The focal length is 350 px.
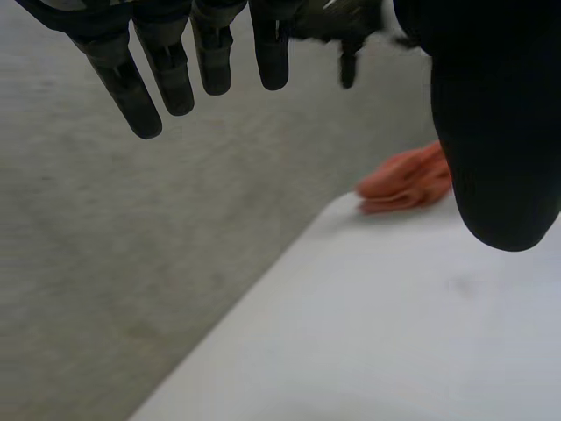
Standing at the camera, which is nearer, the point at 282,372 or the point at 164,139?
the point at 282,372

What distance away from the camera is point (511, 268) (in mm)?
358

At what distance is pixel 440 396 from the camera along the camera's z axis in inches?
11.31

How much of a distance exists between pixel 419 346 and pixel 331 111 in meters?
0.872

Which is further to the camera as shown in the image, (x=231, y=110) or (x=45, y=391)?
(x=231, y=110)

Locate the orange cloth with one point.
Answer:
(404, 181)

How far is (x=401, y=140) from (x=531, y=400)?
1152mm

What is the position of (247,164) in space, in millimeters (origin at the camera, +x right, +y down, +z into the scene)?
(-84, -123, 863)

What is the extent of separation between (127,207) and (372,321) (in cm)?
50.9

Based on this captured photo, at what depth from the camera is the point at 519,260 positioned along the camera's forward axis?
361mm

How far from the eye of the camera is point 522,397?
0.817 feet

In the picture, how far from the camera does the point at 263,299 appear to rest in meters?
0.690

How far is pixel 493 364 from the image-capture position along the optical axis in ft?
0.929

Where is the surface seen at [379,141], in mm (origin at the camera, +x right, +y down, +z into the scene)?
(346, -252, 1206)

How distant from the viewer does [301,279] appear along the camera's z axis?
0.660 meters

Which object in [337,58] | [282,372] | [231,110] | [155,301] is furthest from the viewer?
[337,58]

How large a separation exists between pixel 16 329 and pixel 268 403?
0.431 m

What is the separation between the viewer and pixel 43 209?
1.953 feet
